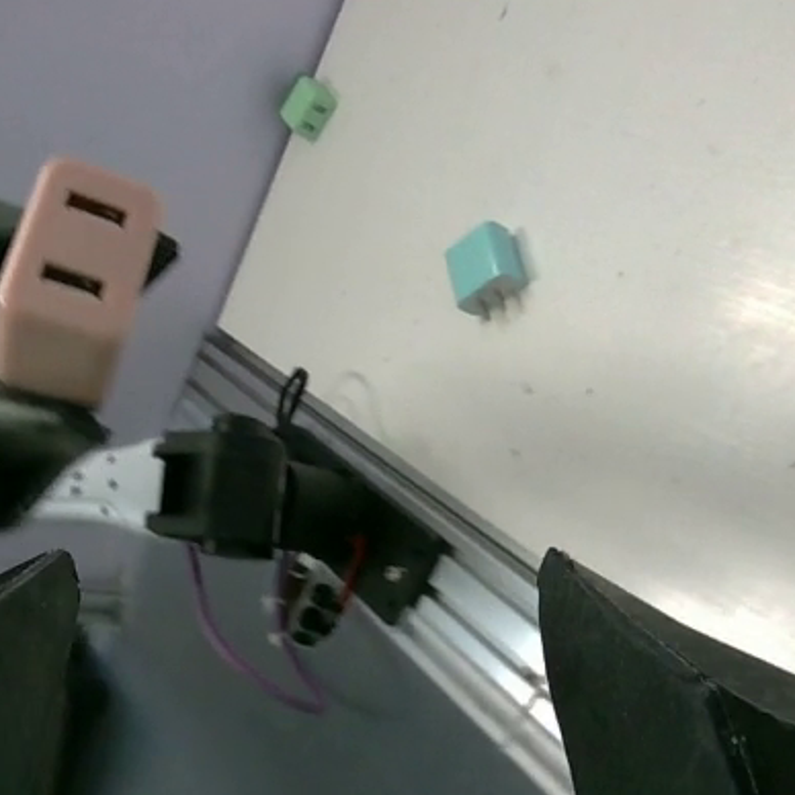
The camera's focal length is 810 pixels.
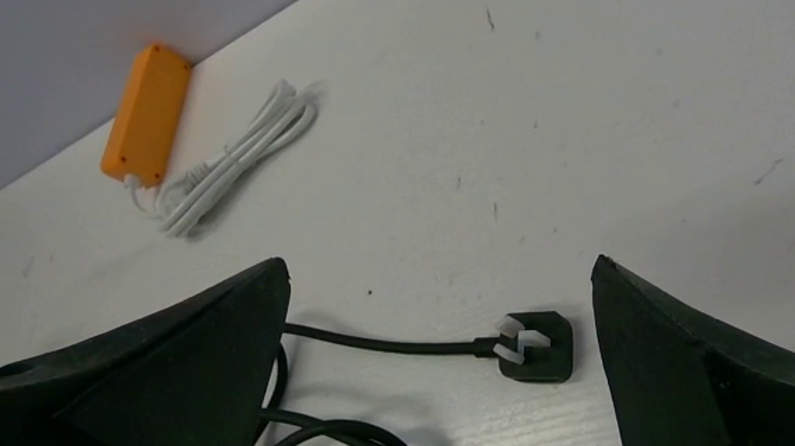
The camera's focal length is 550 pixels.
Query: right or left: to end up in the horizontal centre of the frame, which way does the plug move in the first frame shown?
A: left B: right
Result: B
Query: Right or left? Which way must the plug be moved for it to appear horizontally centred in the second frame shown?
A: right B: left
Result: B
